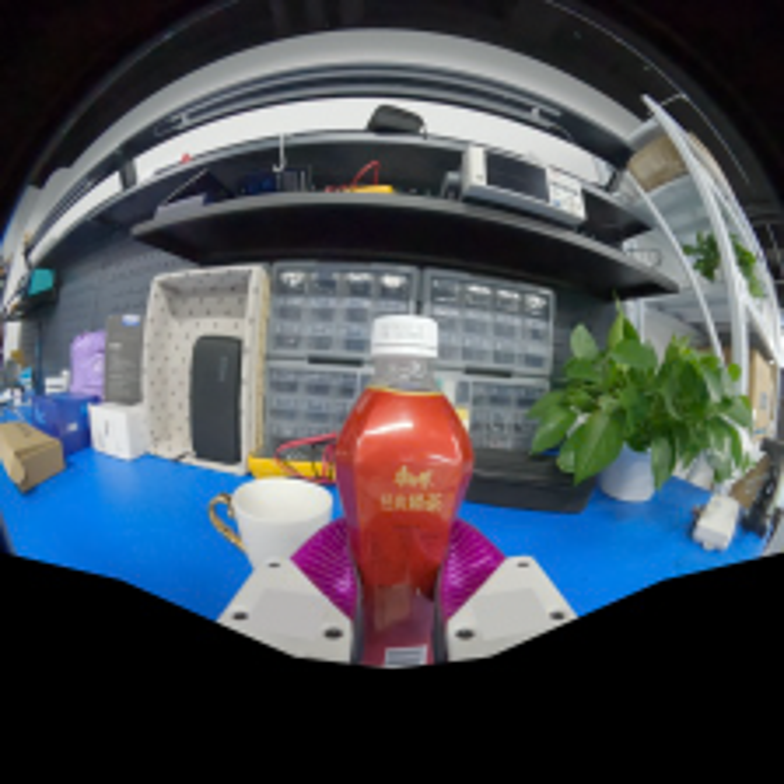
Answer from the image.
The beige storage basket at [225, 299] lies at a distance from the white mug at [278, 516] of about 0.441 m.
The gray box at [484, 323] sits 0.550 m from the camera.
